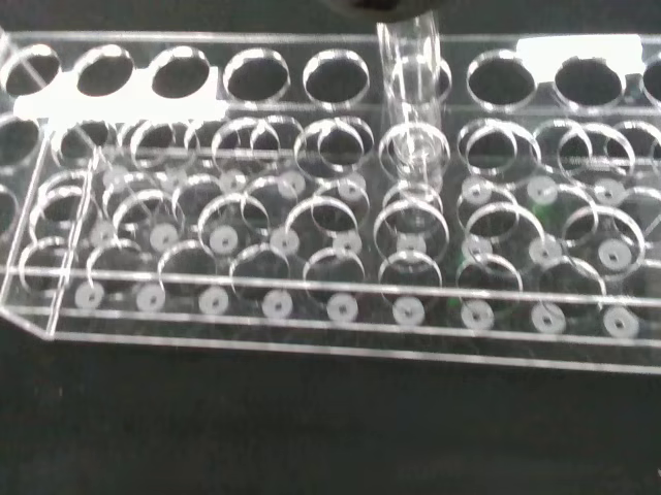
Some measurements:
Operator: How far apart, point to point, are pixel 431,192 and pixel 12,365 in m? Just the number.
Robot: 0.172
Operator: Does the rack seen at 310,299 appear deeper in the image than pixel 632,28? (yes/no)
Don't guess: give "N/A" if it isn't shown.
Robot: no
